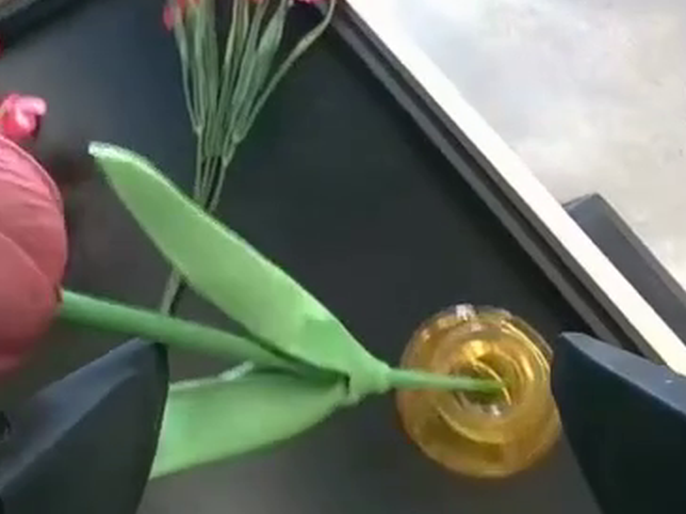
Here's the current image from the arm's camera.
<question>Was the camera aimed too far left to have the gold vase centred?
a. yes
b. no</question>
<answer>a.</answer>
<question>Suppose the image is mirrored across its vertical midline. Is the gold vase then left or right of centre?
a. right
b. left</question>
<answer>b.</answer>
